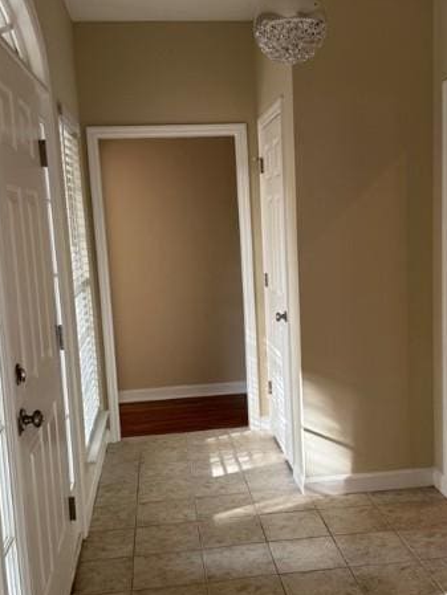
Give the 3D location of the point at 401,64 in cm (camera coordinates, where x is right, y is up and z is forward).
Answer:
(89, 117, 342)

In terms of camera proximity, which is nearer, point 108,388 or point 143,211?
point 108,388

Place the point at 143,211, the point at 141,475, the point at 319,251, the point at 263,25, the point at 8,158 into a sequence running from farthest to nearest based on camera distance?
the point at 143,211 > the point at 141,475 > the point at 319,251 > the point at 263,25 > the point at 8,158

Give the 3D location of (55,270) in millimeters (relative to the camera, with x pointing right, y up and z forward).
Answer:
(-750, 115, 3060)

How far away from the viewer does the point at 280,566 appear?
2902mm

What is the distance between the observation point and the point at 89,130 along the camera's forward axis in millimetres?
4442

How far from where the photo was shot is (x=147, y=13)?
14.0 feet

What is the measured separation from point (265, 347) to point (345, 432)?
127cm

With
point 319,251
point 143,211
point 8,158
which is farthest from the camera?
point 143,211

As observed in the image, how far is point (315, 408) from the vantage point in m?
3.58

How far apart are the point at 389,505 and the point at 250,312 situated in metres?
1.76

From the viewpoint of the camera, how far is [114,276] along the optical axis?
19.0ft

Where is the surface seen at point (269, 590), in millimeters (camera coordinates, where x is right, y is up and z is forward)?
(192, -1213, 2721)

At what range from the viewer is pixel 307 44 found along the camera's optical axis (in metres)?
2.66

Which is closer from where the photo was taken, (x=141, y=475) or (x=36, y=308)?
(x=36, y=308)

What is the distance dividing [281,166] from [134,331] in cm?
260

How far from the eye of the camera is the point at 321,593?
2677 millimetres

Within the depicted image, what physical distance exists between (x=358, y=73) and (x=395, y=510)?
2223 millimetres

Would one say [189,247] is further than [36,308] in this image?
Yes

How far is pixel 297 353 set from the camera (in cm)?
360

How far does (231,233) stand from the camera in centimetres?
590

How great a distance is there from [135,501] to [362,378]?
142 cm

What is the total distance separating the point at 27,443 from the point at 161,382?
3.79m
